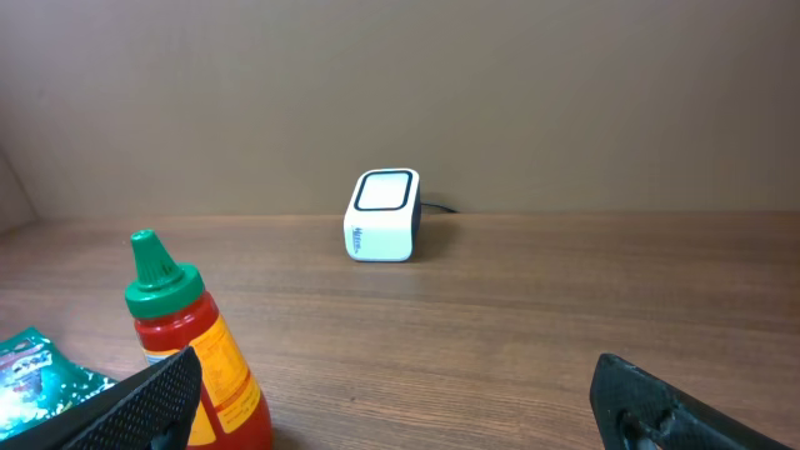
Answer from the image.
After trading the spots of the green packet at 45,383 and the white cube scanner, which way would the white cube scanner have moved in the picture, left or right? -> left
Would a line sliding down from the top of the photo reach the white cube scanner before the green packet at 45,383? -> yes
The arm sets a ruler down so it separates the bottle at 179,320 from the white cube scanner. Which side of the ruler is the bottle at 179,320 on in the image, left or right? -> left
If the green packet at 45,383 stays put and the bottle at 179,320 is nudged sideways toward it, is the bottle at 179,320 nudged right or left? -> left
